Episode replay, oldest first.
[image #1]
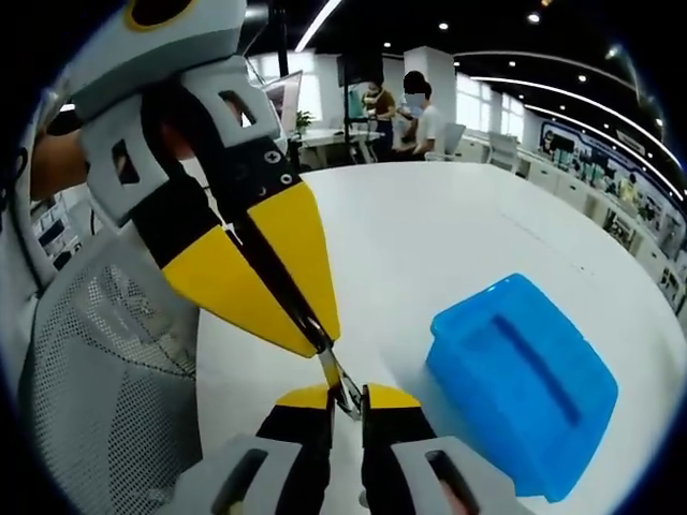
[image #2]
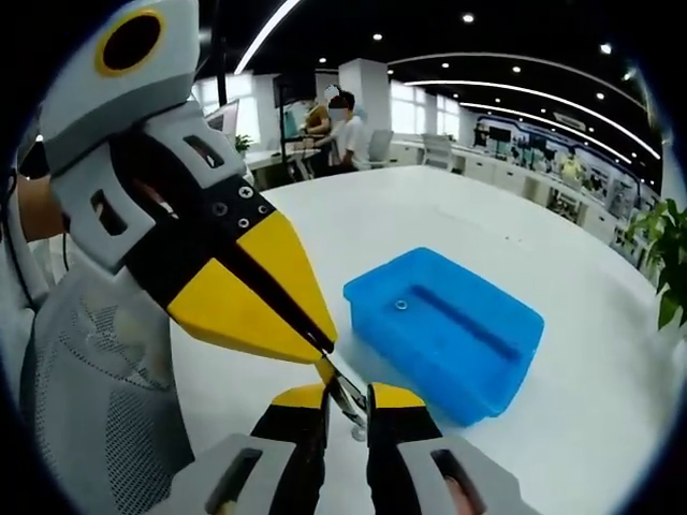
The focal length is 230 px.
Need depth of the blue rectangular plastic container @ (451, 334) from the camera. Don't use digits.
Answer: twenty-one centimetres
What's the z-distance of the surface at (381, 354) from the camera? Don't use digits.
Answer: twenty centimetres
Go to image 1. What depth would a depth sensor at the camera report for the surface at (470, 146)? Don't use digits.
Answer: two hundred twenty-five centimetres
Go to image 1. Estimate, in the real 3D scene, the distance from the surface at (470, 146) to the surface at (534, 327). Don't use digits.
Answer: three hundred centimetres
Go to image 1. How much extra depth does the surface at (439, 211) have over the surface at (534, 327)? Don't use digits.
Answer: twenty-four centimetres
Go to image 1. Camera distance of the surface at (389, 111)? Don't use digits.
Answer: one hundred eighty-five centimetres
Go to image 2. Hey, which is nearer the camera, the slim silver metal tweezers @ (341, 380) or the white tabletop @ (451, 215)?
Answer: the slim silver metal tweezers
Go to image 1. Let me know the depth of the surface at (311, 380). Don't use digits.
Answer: seventeen centimetres
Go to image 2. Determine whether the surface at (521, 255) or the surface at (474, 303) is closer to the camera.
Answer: the surface at (474, 303)
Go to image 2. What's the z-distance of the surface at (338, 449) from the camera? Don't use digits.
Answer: thirteen centimetres
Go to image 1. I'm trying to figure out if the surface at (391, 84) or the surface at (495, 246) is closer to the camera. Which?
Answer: the surface at (495, 246)
